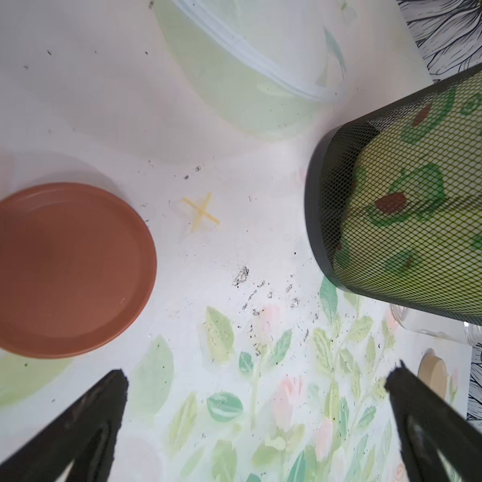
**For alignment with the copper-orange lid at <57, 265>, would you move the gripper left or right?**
Easy: left.

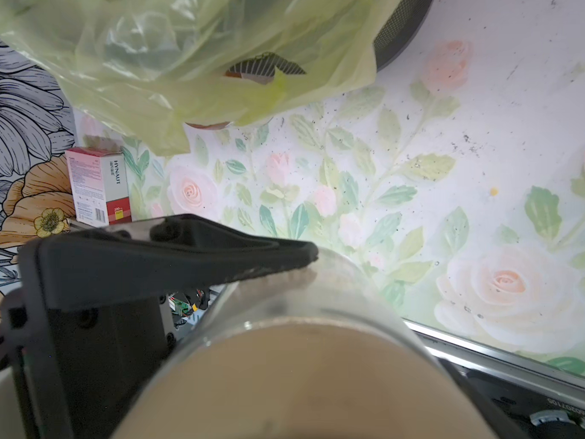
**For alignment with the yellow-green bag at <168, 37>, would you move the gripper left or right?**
Easy: left.

